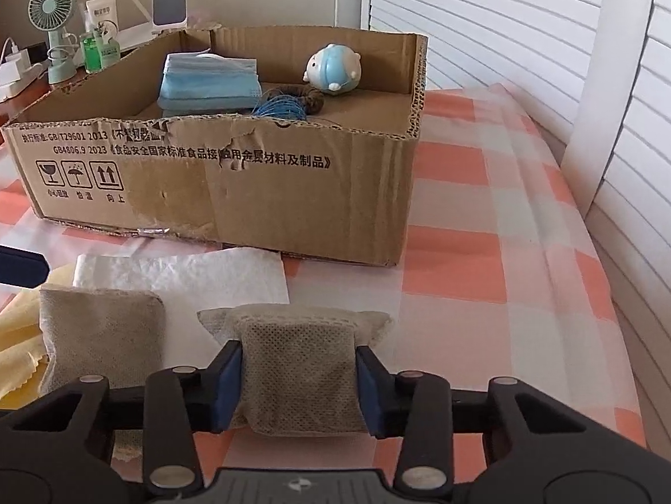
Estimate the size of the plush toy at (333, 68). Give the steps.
Real span ≈ 4.9 cm
Endpoints: (308, 60), (361, 78)
Span in the image = sqrt((361 - 308)^2 + (78 - 60)^2) = 56 px
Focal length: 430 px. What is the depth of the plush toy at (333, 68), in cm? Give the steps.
Depth = focal length * real span / span in the image = 430 * 4.9 / 56 = 37.6 cm
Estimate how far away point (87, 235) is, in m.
0.255
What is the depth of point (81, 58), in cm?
73.5
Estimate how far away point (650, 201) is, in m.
0.230
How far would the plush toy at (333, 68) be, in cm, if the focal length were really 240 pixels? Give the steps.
Depth = focal length * real span / span in the image = 240 * 4.9 / 56 = 21.0 cm
